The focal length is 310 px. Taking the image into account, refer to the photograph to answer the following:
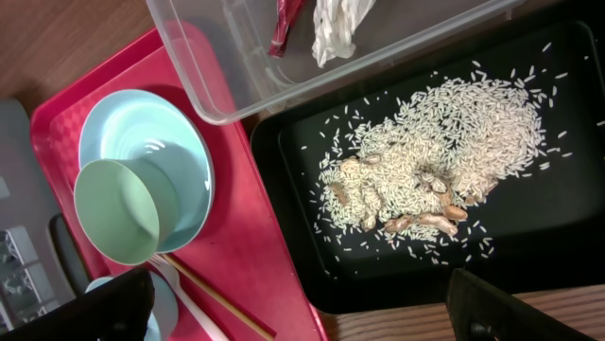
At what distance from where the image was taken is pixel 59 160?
15.84 inches

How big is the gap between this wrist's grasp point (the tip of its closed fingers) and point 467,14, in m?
0.151

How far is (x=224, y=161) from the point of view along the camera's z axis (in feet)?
1.057

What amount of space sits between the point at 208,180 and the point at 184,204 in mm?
46

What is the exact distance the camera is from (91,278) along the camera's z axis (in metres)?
0.419

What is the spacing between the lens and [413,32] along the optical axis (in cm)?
24.2

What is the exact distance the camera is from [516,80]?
22.7cm

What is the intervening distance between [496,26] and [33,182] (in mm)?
529

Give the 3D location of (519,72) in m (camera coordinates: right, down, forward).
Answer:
(0.163, -0.072, 0.225)

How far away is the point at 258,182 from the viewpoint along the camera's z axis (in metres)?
0.314

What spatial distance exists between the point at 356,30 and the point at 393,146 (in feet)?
0.333

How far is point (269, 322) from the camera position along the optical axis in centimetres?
34.5

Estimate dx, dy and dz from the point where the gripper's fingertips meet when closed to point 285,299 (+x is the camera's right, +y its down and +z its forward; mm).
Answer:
(-15, 106, 237)

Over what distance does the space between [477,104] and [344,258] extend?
18.0 centimetres

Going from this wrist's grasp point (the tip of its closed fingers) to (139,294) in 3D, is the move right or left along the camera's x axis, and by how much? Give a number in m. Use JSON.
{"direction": "left", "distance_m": 0.045}

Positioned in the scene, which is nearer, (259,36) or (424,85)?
(424,85)

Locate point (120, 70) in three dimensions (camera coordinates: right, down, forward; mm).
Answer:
(-199, -110, 338)

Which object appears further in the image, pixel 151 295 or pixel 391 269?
pixel 391 269

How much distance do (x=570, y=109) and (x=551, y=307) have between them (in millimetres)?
161

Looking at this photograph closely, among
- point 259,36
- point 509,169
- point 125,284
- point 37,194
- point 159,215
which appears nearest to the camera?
point 125,284

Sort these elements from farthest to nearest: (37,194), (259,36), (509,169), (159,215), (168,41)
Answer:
(37,194) → (159,215) → (259,36) → (509,169) → (168,41)

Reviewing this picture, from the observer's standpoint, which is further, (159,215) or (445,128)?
(159,215)

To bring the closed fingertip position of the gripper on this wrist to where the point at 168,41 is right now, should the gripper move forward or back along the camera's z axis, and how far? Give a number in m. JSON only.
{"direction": "forward", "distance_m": 0.106}

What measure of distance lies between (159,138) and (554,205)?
1.225 feet

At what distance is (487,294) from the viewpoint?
7.6 cm

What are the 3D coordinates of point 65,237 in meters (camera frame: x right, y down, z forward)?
(-0.315, 0.091, 0.409)

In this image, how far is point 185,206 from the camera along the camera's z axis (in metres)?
0.345
